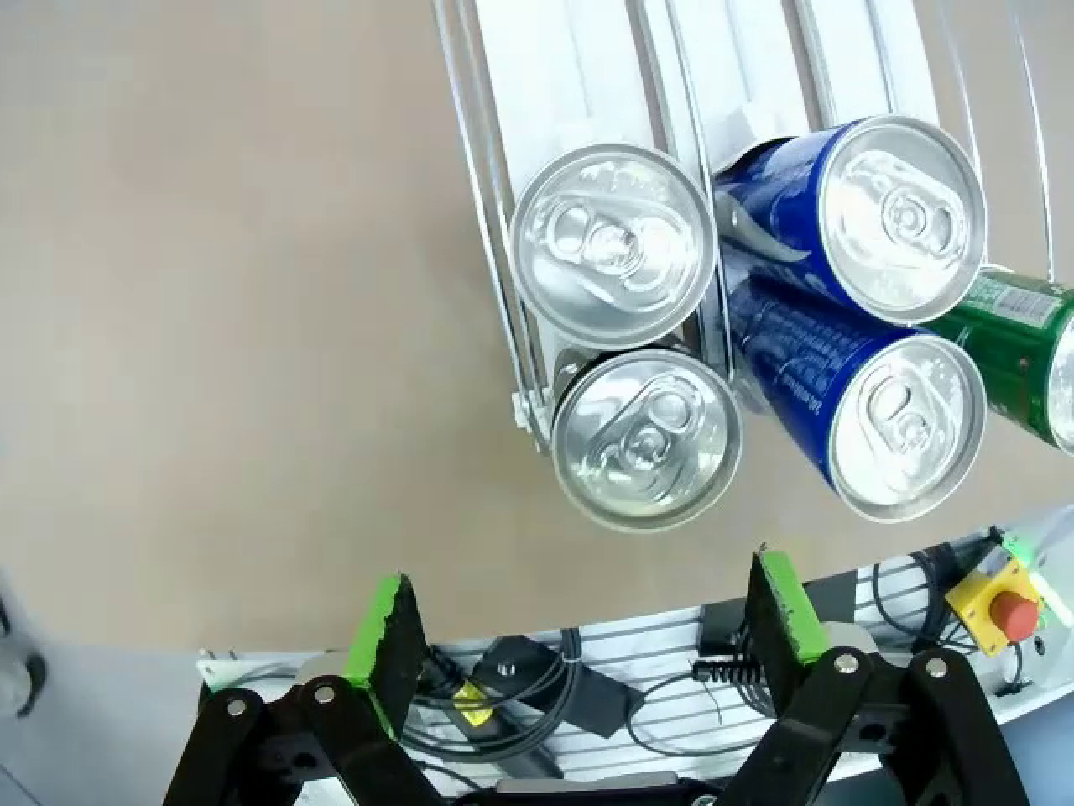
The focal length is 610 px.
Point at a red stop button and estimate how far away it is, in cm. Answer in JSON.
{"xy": [1006, 613], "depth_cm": 38.2}
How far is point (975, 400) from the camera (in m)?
0.135
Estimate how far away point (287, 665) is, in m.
0.523
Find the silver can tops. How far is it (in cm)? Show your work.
Pixel: (646, 437)
Edges: (552, 439), (742, 439)
Size in the image = 742 − 552 = 190 px
Real size ≈ 5.2 cm
Depth = focal length × real size / size in the image = 610 × 5.2 / 190 = 16.7 cm
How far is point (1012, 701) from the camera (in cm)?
47.7
